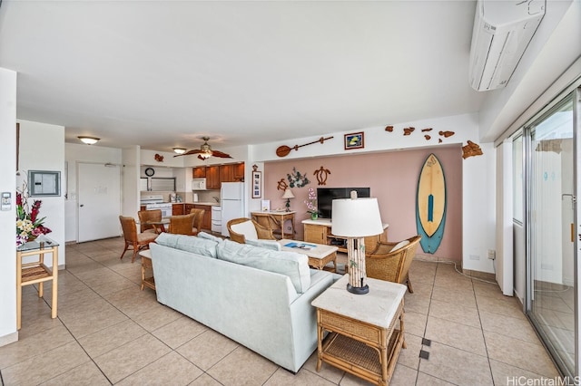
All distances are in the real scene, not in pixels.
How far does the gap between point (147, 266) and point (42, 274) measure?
1.00 metres

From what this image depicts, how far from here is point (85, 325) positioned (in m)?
2.40

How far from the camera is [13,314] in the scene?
2.16 m

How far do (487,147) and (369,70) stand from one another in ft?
8.29

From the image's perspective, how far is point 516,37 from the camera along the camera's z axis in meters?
1.35

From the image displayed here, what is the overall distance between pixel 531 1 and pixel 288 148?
4.44 m

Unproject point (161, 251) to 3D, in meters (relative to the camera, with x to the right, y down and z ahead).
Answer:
(-1.42, 0.64, 2.67)

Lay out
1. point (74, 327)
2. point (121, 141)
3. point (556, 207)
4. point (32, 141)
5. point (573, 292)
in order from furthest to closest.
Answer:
point (121, 141) → point (32, 141) → point (74, 327) → point (556, 207) → point (573, 292)

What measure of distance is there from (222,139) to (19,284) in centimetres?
383

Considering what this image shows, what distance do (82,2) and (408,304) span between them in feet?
12.4

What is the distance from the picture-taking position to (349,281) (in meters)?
1.89

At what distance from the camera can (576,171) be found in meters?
1.49

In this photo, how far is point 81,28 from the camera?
165 centimetres

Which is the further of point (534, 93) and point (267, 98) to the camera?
point (267, 98)

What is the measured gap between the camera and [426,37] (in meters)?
1.76

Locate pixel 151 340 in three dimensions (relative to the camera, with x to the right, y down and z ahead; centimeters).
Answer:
(-124, 132, 217)

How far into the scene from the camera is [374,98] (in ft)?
9.74

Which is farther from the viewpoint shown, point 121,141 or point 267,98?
point 121,141

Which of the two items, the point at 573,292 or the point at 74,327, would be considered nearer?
the point at 573,292

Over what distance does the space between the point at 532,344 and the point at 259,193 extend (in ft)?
17.5

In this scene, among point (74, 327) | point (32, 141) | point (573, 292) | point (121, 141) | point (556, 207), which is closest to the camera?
point (573, 292)

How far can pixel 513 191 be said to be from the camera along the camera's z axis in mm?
2975

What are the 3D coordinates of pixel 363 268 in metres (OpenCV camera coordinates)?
(0.56, 0.58, 1.85)
